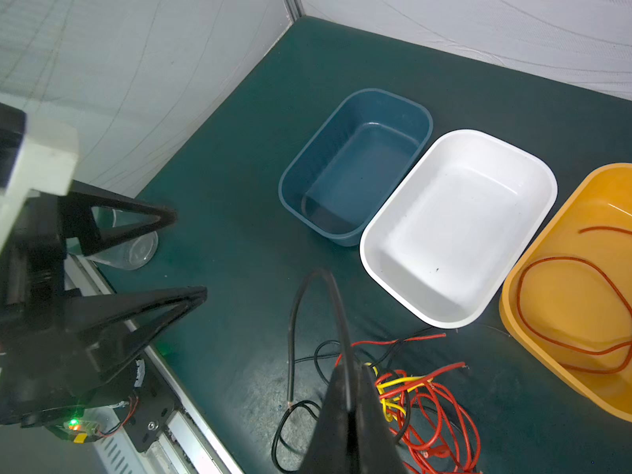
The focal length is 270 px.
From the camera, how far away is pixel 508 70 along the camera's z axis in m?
0.436

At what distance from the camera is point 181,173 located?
608mm

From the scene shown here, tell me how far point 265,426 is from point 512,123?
0.565m

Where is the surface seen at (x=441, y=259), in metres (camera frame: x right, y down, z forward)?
(0.179, 0.029, 0.358)

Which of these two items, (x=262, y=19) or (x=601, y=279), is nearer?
(x=601, y=279)

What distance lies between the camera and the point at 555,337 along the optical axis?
0.282 meters

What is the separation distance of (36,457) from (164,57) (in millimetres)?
655

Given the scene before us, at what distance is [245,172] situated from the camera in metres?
0.550

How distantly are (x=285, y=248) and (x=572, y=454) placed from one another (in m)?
0.421

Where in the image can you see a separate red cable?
(612, 290)

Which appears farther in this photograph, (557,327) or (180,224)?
(180,224)

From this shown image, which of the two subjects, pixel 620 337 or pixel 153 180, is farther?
pixel 153 180

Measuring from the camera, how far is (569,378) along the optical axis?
0.223 m

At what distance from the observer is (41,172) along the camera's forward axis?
0.501 ft

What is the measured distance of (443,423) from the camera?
297 mm

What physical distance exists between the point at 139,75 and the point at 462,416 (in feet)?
2.456

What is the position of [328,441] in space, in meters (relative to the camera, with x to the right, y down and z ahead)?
(0.003, 0.045, 0.064)

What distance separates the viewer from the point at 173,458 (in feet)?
1.293
